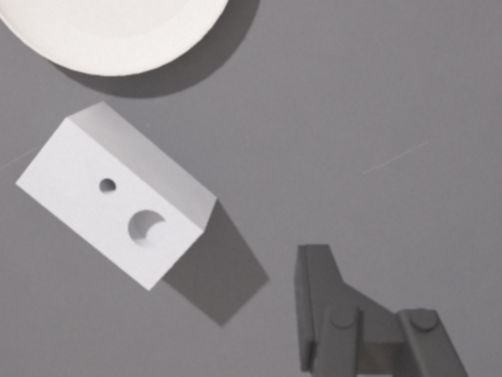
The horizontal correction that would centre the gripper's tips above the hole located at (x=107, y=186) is 6.6 centimeters.
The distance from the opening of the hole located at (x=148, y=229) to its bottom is 1.2 centimeters.
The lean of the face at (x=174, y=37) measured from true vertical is 58 deg.
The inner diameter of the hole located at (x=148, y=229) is 2.2 centimeters.
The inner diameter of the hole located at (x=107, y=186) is 0.9 centimeters.
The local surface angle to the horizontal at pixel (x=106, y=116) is 90 deg.
